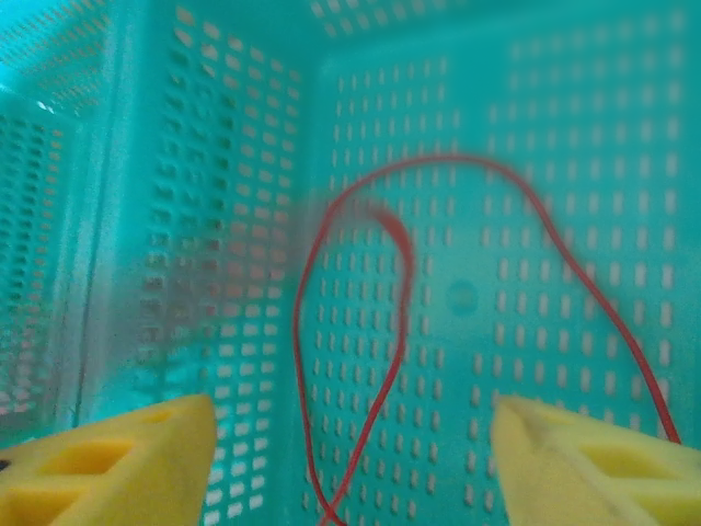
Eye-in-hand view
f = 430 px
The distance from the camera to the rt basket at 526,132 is 199 mm.
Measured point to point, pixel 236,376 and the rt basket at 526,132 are 188 mm apart.
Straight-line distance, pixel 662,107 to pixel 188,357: 234 mm.
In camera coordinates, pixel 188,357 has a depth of 206 mm.
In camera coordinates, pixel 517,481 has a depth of 82 mm.
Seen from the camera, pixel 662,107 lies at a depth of 173 mm.
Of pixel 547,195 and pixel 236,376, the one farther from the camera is pixel 236,376.
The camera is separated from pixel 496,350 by 197 mm.
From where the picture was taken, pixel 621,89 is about 182 mm away.
